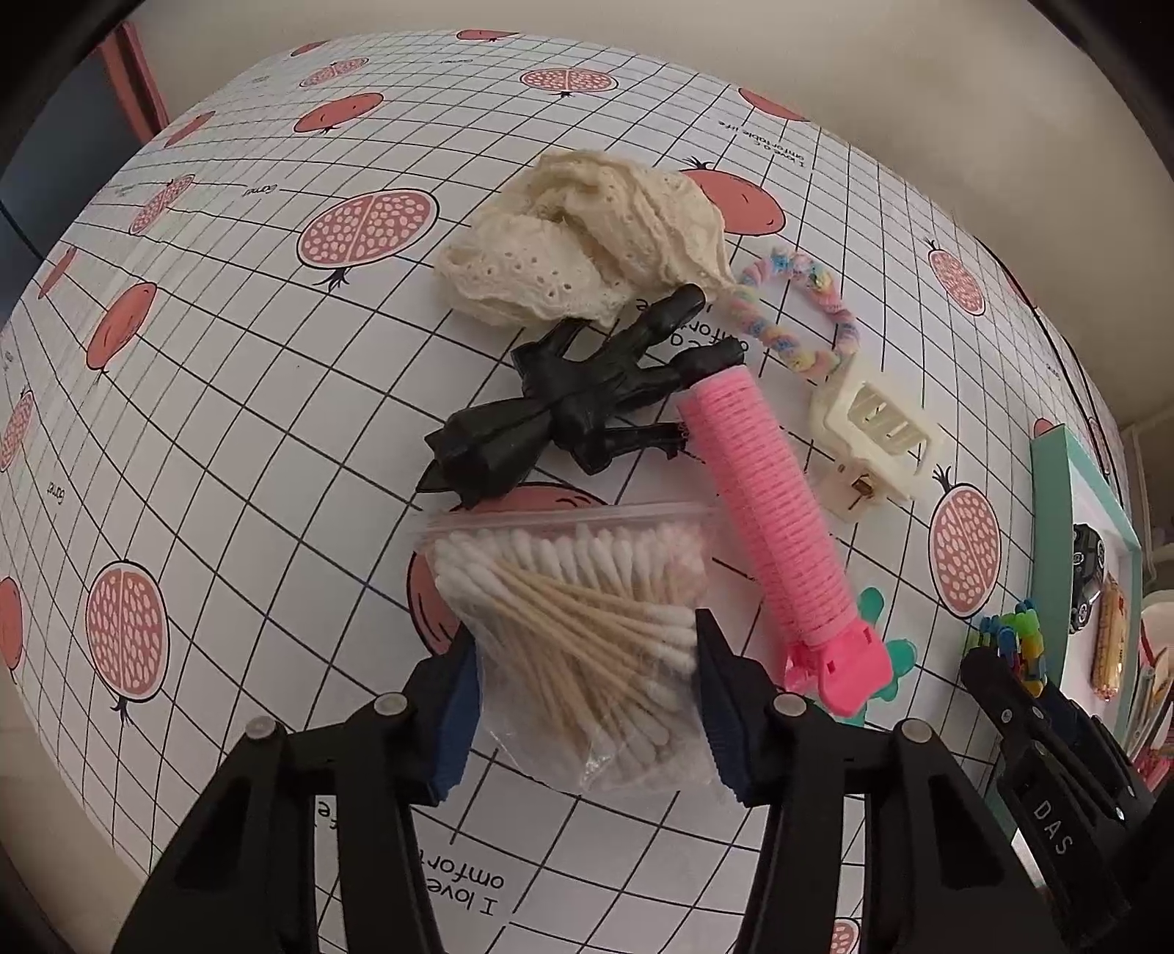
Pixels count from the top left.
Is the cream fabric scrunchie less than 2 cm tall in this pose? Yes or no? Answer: No.
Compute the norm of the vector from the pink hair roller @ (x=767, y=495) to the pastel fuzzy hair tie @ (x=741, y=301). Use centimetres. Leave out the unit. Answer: 8.7
